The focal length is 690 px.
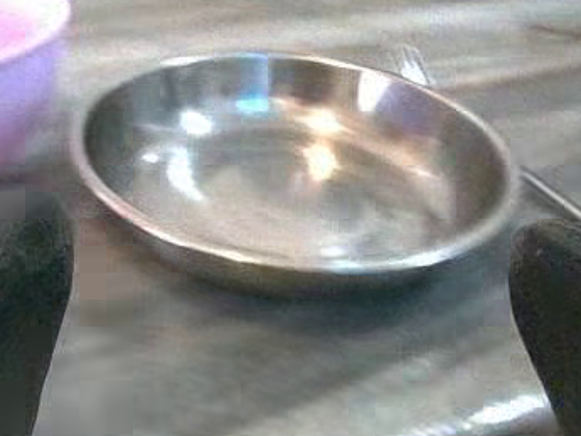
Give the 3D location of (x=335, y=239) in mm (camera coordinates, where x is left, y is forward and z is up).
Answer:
(-16, 244, -8)

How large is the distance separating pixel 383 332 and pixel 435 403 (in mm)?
27

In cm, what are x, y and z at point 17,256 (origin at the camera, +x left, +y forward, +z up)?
(3.2, 7.8, -0.5)

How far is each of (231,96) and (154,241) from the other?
102mm

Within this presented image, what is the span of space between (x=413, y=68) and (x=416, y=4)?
138 millimetres

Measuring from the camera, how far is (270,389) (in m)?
0.187

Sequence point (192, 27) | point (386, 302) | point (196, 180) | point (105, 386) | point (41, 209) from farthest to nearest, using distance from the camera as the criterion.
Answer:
point (192, 27) > point (196, 180) > point (386, 302) > point (105, 386) > point (41, 209)

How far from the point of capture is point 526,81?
40.3 cm

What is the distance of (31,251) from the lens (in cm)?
8.3

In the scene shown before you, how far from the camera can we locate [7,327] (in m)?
0.073

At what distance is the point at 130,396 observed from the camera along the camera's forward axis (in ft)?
0.587

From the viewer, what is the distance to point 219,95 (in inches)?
11.06

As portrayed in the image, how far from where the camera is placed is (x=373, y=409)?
18.6cm

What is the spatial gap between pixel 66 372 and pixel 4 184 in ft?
0.312

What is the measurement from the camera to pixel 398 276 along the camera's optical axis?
200 millimetres

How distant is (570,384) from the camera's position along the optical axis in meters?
0.089

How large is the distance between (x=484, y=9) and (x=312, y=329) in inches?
15.51

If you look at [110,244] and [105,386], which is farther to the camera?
[110,244]

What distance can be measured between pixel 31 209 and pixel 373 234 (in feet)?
0.559

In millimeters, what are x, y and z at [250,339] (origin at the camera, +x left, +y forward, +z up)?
(12, 200, -35)

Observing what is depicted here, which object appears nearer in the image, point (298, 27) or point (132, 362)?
point (132, 362)

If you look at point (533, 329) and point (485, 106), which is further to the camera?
point (485, 106)

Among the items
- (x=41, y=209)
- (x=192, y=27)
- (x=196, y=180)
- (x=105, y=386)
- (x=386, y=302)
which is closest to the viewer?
(x=41, y=209)
